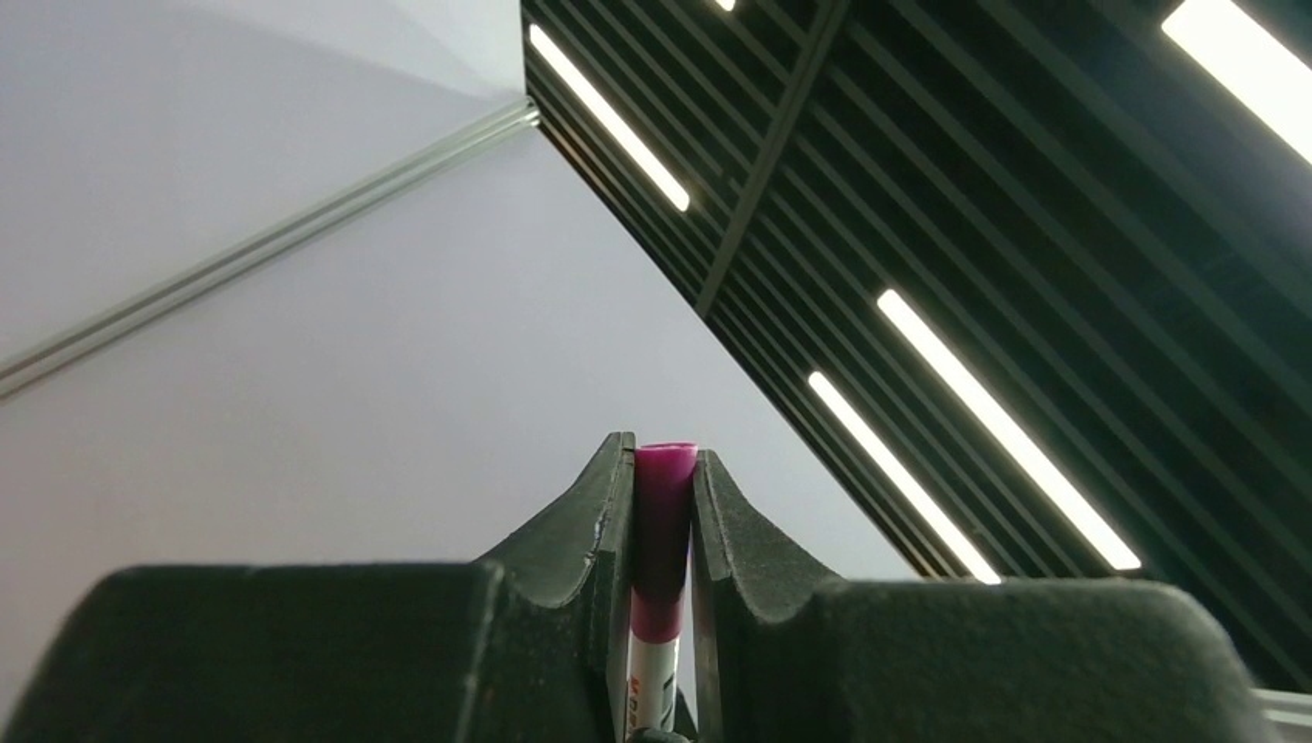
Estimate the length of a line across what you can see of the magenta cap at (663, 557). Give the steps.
True span ≈ 4.2 cm
Edge pixels: (662, 641), (666, 445)
Span in pixels = √((666 - 662)² + (641 - 445)²) = 196 px
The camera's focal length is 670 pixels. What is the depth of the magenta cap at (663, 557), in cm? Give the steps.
Distance = focal length · true span / span in pixels = 670 · 4.2 / 196 = 14.4 cm
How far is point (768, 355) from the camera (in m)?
3.376
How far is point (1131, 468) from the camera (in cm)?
212.9
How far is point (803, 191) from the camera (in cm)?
265.1
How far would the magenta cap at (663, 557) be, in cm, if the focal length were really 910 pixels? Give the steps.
Distance = focal length · true span / span in pixels = 910 · 4.2 / 196 = 19.5 cm
